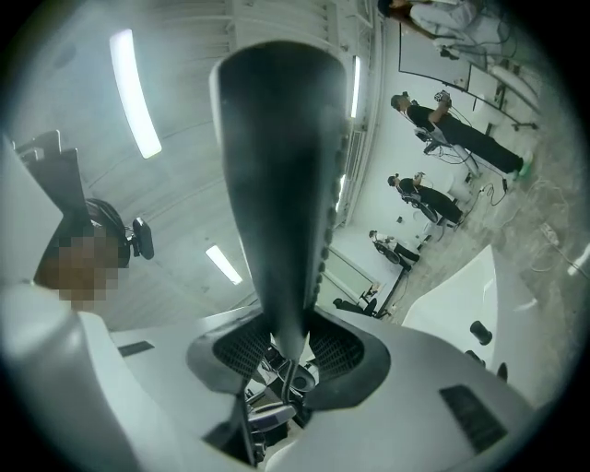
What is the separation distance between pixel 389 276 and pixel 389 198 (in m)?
2.252

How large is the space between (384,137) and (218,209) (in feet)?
13.165

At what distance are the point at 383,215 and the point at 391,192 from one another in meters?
0.788

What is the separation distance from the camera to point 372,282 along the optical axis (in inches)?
138.00

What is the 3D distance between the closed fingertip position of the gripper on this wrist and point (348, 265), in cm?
433.1

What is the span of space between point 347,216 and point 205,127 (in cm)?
466.4

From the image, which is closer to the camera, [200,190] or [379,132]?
[200,190]

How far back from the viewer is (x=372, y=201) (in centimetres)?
390.1

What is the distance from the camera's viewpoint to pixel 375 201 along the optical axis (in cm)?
382.3

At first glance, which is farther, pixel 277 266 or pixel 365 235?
pixel 365 235

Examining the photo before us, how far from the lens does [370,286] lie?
138.42 inches

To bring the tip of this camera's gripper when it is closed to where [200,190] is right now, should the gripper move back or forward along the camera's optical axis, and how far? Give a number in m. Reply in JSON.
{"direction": "forward", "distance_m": 1.387}

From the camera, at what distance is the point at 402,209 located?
10.808ft

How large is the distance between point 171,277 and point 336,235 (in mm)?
4565

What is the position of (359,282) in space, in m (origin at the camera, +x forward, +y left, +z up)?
(3.627, -1.893, -1.269)

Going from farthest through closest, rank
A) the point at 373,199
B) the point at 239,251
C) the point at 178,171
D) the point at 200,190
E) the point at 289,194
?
the point at 373,199
the point at 239,251
the point at 200,190
the point at 178,171
the point at 289,194

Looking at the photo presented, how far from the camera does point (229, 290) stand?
2.955 meters

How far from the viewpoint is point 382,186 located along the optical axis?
3423 mm

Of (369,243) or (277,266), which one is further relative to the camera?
(369,243)

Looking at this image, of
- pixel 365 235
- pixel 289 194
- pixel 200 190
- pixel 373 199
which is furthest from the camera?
pixel 365 235

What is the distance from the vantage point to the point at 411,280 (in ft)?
8.560

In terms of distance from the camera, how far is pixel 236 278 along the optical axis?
7.798ft

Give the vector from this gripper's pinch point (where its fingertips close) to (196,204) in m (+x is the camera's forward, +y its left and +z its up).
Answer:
(1.444, 1.211, 0.484)

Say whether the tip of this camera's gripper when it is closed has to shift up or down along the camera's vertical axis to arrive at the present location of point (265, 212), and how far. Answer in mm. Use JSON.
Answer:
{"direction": "up", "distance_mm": 63}

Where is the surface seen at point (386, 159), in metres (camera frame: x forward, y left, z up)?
(2.921, -2.446, 2.021)

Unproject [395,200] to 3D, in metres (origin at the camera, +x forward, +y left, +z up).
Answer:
(3.338, -2.898, 1.056)

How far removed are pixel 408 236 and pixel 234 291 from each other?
510.6cm
